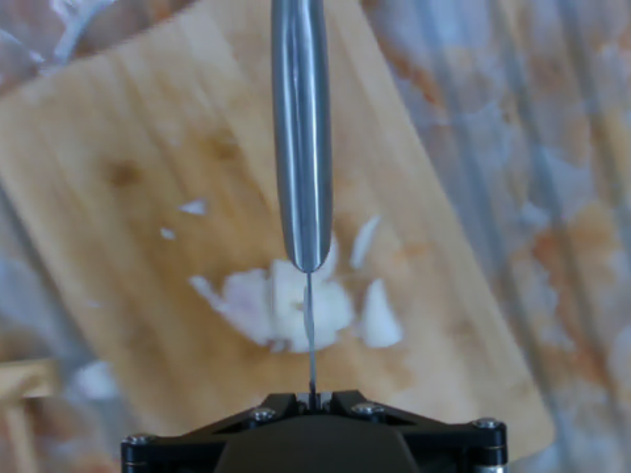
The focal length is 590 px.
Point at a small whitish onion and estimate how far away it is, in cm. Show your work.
Location: (380, 327)
Edge pixels: (367, 296), (387, 346)
Size in the image = √((387 - 367)² + (346 - 296)²) = 54 px
Physical size ≈ 3.4 cm
Depth = focal length · physical size / size in the image = 590 · 3.4 / 54 = 37.1 cm
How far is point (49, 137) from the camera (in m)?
0.352
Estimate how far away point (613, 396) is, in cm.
39.2
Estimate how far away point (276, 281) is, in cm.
33.3
